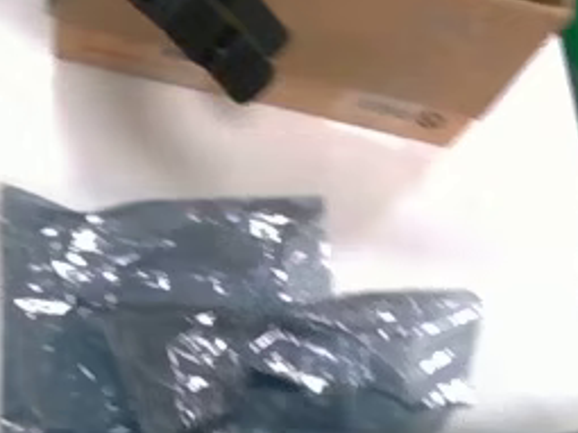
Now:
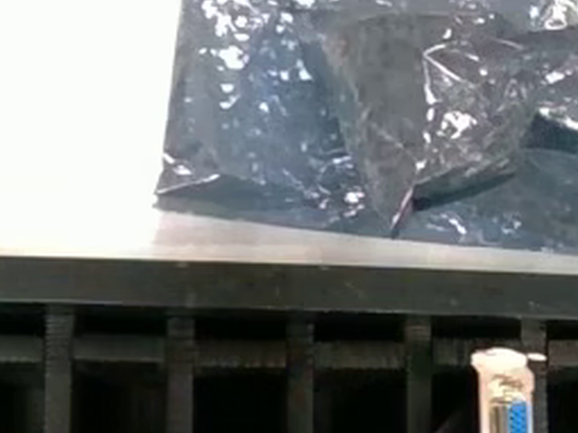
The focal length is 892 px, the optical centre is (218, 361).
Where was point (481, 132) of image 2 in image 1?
[214, 390]
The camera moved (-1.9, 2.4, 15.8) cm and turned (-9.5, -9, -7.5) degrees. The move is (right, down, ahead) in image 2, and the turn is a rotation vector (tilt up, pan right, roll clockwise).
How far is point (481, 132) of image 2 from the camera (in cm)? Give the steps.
Match in image 1: (214, 390)
Lens distortion: small
Corrected for the turn = (214, 390) rotated by (9.5, 9, 7.5) degrees = (362, 250)
Disparity in x = 362 − 481 = -119 px
Pixels from centre = 362 − 218 = 144 px
Depth = (focal length × move right − pixels from centre × move ahead) / disparity = (892 × (-1.9) − 144 × 15.8) / (-119) = (-1694.8 − 2275.2) / (-119) = -3970 / (-119) = 33.4 cm
